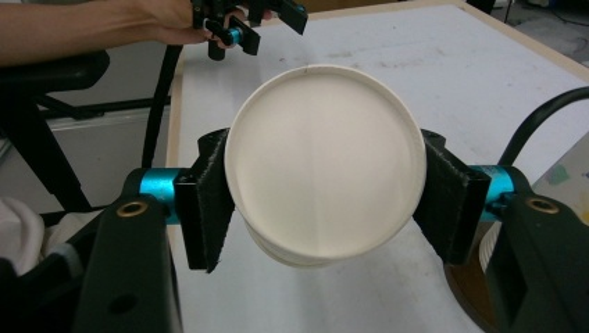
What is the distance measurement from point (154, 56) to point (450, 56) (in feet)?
5.951

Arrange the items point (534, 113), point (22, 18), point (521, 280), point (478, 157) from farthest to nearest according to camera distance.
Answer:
point (22, 18)
point (478, 157)
point (534, 113)
point (521, 280)

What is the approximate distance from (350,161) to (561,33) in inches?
91.47

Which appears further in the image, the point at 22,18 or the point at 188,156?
the point at 22,18

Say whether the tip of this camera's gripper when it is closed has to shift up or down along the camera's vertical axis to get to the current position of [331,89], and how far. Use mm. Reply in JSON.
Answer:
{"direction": "up", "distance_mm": 31}

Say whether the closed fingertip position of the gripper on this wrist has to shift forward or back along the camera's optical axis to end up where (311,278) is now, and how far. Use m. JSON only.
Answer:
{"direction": "forward", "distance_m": 0.107}

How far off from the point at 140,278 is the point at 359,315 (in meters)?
0.183

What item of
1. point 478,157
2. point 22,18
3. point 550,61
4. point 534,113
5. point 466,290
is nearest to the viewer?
point 534,113

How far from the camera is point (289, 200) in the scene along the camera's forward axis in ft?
0.290

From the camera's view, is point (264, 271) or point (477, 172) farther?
point (264, 271)

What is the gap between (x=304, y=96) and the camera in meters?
0.097

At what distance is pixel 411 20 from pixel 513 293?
574mm

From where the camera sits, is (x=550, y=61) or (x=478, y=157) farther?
(x=550, y=61)

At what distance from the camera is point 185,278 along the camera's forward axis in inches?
8.81

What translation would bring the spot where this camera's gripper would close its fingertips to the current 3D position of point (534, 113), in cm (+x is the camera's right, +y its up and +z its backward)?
(10.7, 3.2, -3.3)

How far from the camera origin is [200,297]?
21.3 cm

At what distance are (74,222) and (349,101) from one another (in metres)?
0.474

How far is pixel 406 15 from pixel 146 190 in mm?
599

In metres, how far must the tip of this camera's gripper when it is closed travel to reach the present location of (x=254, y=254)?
0.143

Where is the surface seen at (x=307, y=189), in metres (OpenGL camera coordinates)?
(0.004, -0.007, -0.089)

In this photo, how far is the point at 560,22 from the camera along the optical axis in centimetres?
180.7

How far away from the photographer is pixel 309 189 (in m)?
0.089

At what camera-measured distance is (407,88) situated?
38.5 cm

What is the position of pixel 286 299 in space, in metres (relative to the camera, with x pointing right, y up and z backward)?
(-0.005, -0.093, -0.210)

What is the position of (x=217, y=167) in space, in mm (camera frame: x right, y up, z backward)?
(-22, 0, -88)

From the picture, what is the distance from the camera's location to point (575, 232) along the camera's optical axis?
62 millimetres

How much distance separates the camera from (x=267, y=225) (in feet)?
0.284
